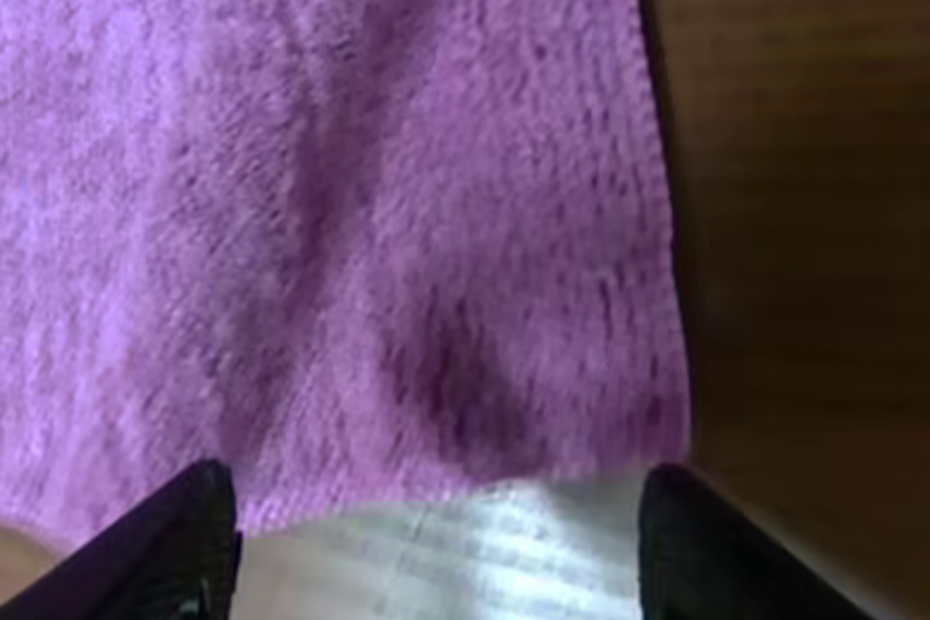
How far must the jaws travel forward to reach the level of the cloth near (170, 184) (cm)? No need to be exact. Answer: Still 6 centimeters.
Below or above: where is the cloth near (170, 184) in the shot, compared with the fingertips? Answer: The cloth near (170, 184) appears above the fingertips in the shot.
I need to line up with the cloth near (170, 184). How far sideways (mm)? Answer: Looks like 47 millimeters left.
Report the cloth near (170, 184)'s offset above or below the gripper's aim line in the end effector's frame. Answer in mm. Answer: Move 22 millimeters up.
